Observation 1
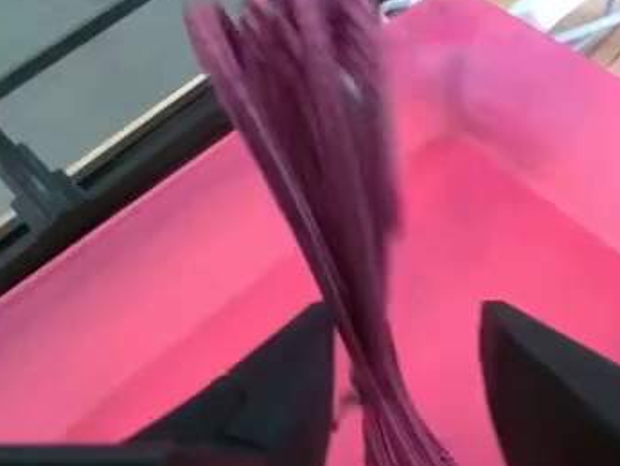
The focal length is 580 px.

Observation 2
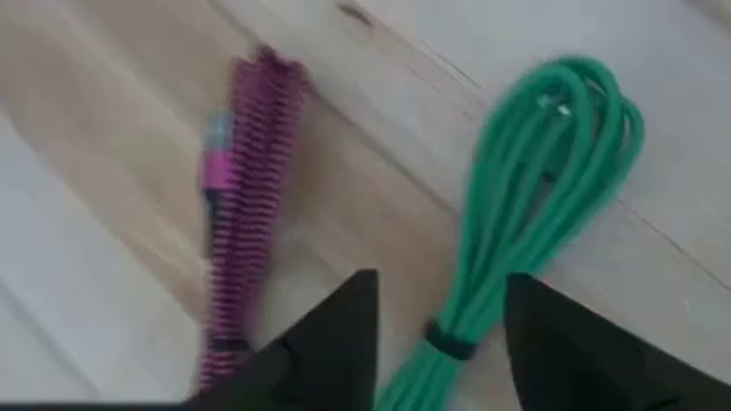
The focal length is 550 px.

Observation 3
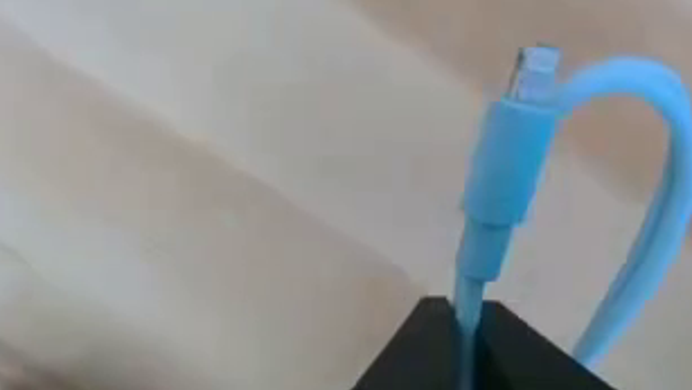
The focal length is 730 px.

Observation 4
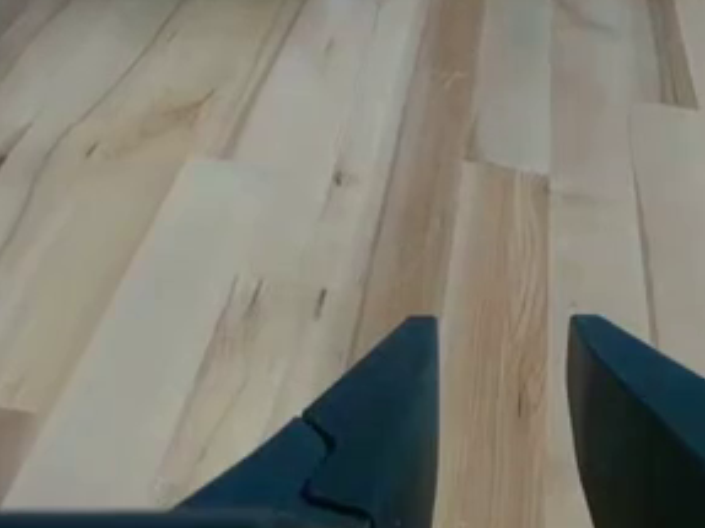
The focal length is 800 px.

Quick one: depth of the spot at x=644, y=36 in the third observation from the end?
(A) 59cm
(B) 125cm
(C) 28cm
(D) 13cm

D

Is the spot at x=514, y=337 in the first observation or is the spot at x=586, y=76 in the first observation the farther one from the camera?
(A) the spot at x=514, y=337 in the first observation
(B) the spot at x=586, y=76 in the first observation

B

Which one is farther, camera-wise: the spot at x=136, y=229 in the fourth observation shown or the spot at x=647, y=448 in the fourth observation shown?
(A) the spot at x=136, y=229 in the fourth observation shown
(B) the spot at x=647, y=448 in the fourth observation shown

A

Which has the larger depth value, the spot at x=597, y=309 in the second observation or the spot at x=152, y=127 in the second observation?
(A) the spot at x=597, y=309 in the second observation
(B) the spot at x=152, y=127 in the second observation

B

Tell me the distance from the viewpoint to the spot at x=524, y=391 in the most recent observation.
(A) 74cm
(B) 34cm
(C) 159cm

B

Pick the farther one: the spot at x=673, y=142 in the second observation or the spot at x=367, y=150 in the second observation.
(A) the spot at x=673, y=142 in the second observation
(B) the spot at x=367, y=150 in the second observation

B

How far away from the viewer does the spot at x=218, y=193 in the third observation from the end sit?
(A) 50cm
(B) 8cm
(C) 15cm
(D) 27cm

C

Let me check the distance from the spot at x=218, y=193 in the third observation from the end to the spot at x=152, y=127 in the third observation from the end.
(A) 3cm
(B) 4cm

B

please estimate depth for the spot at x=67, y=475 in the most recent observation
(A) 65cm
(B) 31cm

B

